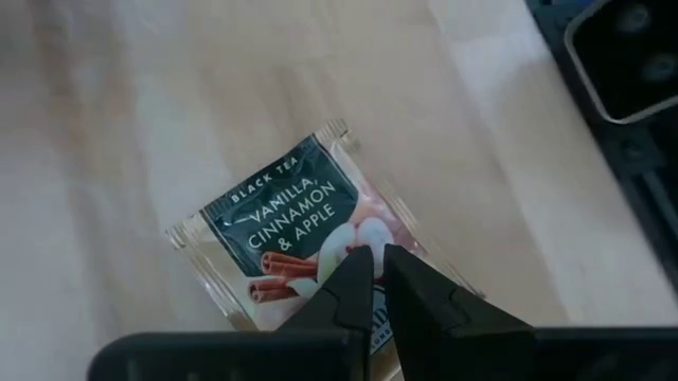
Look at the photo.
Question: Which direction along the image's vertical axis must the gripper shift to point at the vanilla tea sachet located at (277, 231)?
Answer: It's up.

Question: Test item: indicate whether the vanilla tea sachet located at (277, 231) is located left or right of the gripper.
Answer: Left, judging by the image.

